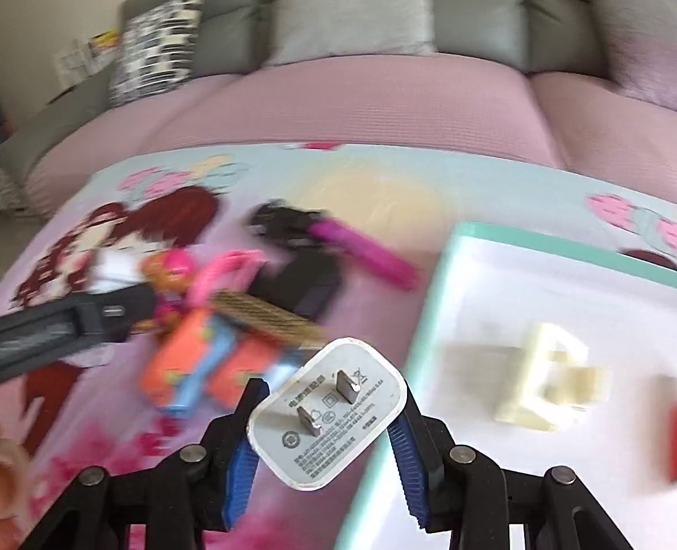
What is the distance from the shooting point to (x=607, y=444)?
0.443 feet

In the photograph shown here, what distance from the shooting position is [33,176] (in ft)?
2.804

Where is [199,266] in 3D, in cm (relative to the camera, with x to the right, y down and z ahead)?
(-12.0, -0.9, 28.5)

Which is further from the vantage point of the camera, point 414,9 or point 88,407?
point 414,9

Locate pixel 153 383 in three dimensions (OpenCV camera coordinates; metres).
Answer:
(-0.116, 0.067, 0.191)

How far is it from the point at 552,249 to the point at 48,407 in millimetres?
414

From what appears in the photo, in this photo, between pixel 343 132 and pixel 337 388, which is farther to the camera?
pixel 343 132

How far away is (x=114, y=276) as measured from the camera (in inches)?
5.82

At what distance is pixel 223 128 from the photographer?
1.741ft

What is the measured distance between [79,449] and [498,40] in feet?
3.425

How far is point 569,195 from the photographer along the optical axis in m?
0.278

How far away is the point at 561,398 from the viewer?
0.461ft

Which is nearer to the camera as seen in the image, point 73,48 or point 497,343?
point 497,343

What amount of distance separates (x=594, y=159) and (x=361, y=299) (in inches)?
15.35

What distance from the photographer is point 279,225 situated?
27.2cm

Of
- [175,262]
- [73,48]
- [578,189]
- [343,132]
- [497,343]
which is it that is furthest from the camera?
[73,48]

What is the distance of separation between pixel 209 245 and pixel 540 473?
0.305 meters

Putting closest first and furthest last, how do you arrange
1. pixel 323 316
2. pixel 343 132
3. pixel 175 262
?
pixel 323 316, pixel 175 262, pixel 343 132

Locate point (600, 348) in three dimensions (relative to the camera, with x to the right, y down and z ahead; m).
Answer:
(0.168, 0.043, 0.174)

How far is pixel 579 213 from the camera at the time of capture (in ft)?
0.847

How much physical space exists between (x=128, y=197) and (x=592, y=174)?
609 mm

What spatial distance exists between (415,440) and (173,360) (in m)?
0.172

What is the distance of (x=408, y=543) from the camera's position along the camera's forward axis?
0.130 meters
